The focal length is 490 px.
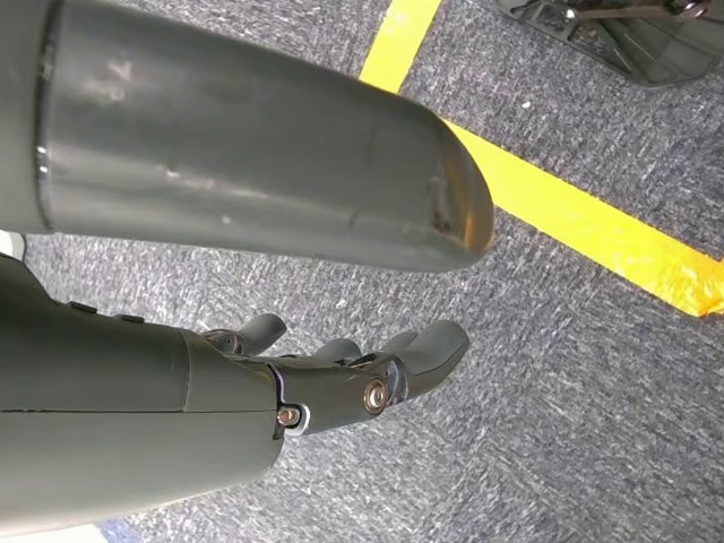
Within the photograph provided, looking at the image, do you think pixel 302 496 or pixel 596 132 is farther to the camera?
pixel 302 496

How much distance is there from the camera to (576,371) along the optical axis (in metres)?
0.43

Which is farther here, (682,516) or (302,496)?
(302,496)

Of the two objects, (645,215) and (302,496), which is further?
(302,496)

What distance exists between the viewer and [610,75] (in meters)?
0.38

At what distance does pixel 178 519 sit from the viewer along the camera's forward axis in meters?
0.70

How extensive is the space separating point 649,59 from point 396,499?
466mm

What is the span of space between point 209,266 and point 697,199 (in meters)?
0.49

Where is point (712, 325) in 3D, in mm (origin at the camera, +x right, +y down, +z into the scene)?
(264, 41, 382)

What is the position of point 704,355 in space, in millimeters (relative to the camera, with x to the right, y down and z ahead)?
(261, 65, 387)

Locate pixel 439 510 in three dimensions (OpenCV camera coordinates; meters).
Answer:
(0.080, 0.249, 0.508)

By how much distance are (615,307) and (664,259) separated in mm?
50

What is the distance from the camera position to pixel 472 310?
46.1 cm

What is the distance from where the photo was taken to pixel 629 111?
0.38 meters

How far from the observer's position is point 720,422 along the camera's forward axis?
1.278 ft

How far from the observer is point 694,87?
36.2cm

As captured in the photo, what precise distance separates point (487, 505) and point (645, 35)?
1.391ft

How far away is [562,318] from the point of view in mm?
427

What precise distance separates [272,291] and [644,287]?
366 millimetres

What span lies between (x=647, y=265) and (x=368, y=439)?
0.32m

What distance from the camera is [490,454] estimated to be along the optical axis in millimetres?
474
